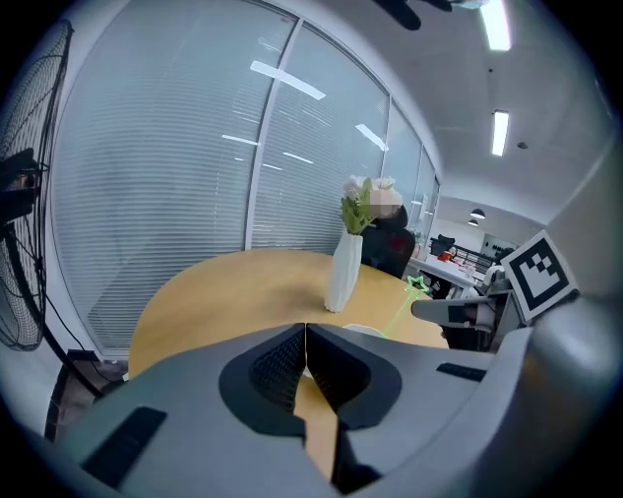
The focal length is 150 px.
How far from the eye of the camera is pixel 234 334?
9.85 inches

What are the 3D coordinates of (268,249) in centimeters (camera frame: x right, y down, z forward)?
(-24.8, 0.3, 83.3)

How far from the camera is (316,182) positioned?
89.9 cm

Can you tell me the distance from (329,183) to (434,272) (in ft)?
4.083

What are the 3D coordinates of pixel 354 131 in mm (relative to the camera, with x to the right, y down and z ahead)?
(331, -901, 944)

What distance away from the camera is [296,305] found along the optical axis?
383 mm

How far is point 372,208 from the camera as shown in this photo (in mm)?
256

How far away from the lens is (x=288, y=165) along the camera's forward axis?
76.0cm

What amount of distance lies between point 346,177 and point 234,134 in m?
0.791

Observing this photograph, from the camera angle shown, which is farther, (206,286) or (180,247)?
(180,247)

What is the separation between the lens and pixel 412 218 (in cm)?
213.6

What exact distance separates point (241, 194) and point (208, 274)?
16.76 inches

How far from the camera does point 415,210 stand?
2125 millimetres

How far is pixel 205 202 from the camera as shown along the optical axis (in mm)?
583

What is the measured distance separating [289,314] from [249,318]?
0.096 m

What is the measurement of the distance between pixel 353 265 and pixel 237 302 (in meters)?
0.303

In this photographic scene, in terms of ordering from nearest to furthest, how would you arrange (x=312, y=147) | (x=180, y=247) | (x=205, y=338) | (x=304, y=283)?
(x=205, y=338) → (x=304, y=283) → (x=180, y=247) → (x=312, y=147)

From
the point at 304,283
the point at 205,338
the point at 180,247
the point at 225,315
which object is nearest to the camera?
the point at 205,338

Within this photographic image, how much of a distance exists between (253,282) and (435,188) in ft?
13.441

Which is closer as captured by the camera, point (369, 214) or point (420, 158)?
point (369, 214)

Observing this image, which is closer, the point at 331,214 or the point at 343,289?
the point at 343,289

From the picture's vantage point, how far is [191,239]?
590 millimetres

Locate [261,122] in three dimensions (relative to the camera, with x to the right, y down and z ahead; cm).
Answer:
(-25.2, -63.9, 59.7)
